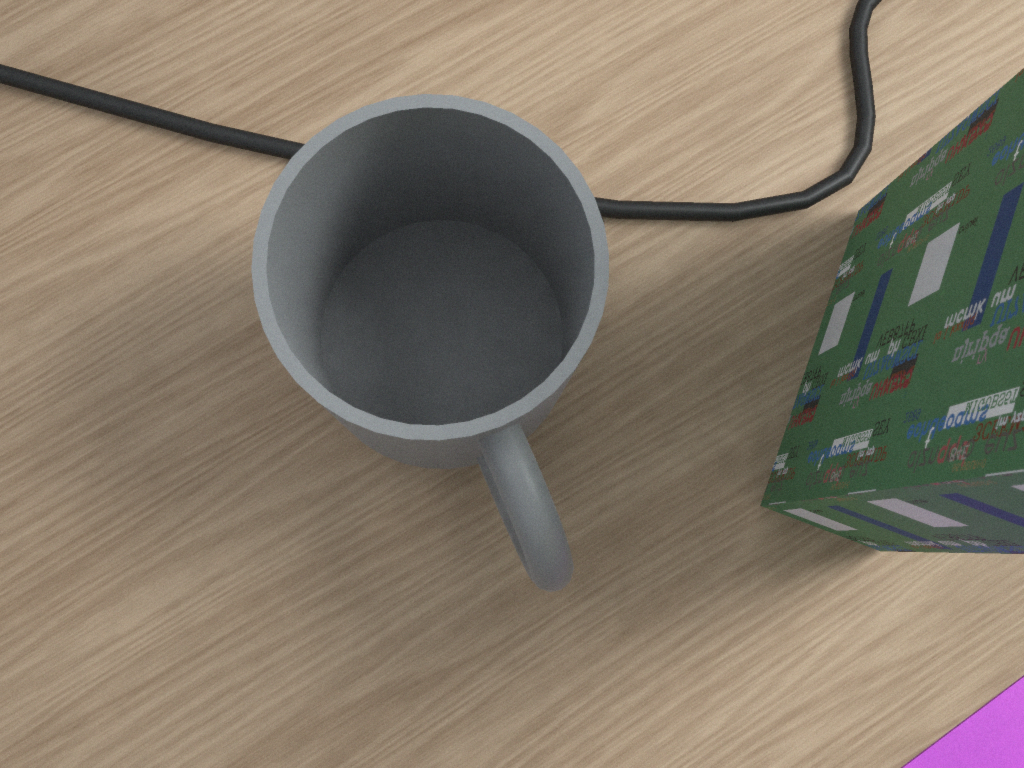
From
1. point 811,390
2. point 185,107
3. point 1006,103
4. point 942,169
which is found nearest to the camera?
point 1006,103

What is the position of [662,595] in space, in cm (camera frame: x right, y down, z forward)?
(4.1, 5.8, 27.9)

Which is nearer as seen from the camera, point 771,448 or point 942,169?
point 942,169

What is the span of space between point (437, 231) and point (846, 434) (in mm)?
125

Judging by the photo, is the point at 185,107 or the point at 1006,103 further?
the point at 185,107

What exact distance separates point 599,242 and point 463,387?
0.083m

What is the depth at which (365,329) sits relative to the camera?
283mm

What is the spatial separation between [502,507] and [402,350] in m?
0.055

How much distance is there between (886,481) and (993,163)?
6.8cm

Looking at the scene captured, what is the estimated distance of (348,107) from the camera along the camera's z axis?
29.8cm

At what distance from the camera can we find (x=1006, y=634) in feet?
0.923

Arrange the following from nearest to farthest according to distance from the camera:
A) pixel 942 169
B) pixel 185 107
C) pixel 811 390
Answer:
pixel 942 169, pixel 811 390, pixel 185 107

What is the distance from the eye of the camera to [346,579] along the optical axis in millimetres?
277

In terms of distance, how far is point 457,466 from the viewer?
278mm

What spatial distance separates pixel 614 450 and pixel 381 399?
0.217ft

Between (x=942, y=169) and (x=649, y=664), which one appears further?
(x=649, y=664)

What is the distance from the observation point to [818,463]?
9.66 inches

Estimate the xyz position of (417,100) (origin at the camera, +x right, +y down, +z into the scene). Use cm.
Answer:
(-2.0, -5.9, 21.5)

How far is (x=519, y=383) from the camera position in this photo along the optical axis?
0.283 m

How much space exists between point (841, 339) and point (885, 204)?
39mm

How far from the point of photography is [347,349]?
28.2cm

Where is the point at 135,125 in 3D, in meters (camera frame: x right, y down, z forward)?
(-0.108, -0.074, 0.294)

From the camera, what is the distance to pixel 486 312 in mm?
286
